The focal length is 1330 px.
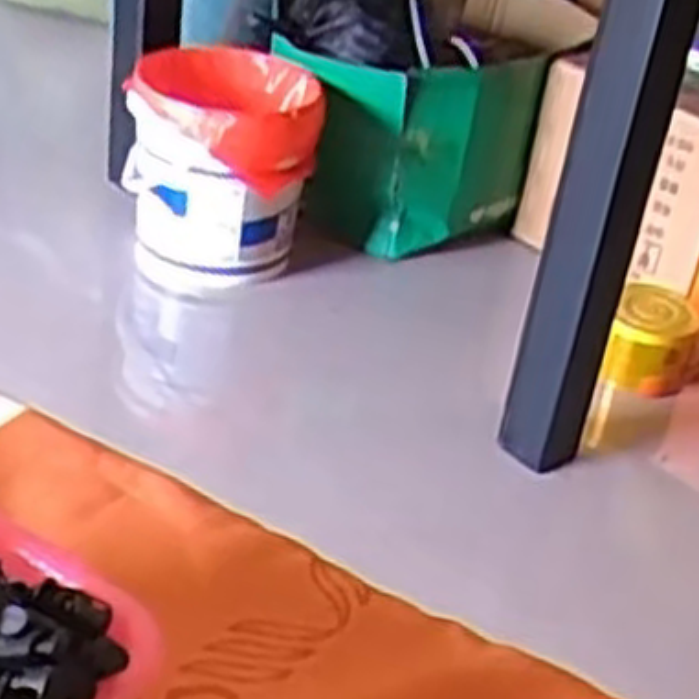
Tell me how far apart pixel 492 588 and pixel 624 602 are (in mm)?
195

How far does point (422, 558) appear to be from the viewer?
1774 millimetres

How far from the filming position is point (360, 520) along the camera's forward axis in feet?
5.734

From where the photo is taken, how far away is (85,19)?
261.7 centimetres

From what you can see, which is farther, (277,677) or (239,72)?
(239,72)

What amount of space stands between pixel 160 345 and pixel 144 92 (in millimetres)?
373

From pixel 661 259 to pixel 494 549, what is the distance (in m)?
0.598

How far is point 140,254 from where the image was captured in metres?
1.905

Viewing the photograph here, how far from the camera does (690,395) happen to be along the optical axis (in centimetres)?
189.8

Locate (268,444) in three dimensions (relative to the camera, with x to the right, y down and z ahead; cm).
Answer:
(-10.6, 12.5, 173.9)

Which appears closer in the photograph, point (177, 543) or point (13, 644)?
point (13, 644)

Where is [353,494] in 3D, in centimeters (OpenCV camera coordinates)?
(0.5, 19.0, 173.5)

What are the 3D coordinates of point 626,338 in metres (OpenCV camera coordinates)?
(0.377, -0.014, 1.835)

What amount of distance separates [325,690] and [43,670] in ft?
0.545

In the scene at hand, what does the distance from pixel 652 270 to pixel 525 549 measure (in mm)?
566

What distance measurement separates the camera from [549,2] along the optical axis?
237.1cm

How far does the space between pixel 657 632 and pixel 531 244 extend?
0.729 meters

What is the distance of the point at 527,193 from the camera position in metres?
2.237

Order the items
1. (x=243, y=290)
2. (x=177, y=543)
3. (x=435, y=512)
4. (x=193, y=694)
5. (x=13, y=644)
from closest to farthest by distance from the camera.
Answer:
1. (x=13, y=644)
2. (x=193, y=694)
3. (x=177, y=543)
4. (x=435, y=512)
5. (x=243, y=290)

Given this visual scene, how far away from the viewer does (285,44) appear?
1.878 m

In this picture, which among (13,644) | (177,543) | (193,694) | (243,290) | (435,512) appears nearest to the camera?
(13,644)

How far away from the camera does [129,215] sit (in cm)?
193.1

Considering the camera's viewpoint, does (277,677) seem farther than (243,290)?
No
